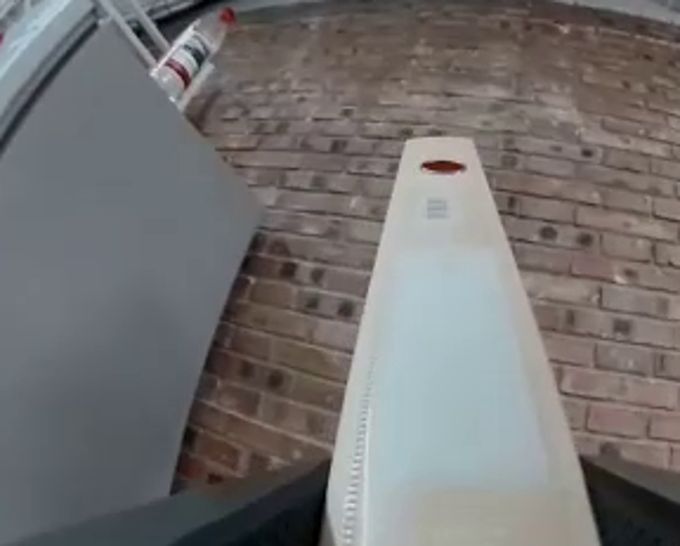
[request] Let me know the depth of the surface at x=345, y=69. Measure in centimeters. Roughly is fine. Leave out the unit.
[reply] 106
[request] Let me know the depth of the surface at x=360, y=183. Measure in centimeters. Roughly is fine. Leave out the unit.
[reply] 85
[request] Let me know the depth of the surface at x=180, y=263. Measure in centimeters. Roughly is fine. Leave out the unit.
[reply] 64
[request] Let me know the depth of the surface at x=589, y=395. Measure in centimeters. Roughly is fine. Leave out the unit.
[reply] 51
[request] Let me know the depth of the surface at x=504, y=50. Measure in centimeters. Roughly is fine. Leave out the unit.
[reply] 90
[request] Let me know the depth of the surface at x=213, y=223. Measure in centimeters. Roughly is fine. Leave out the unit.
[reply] 69
